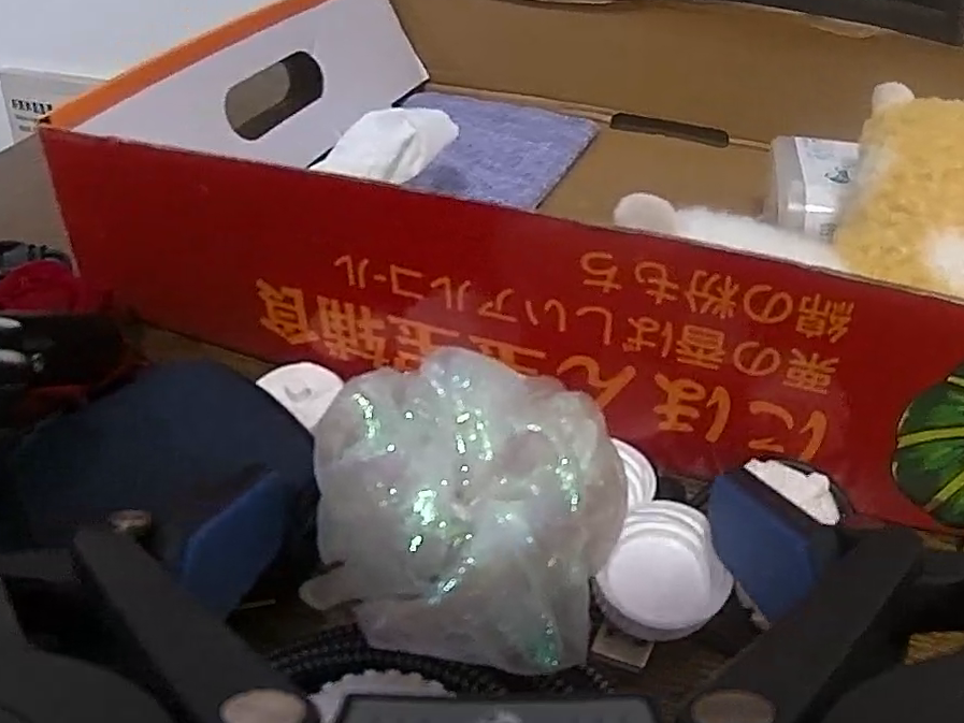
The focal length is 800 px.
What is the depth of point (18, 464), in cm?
16.1
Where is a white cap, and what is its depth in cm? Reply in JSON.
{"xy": [305, 388], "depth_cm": 21.5}
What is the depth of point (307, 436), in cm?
18.4
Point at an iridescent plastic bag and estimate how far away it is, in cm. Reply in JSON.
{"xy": [473, 486], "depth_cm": 12.2}
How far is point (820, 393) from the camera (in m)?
0.168
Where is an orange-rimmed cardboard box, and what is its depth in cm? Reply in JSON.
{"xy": [944, 413], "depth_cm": 15.8}
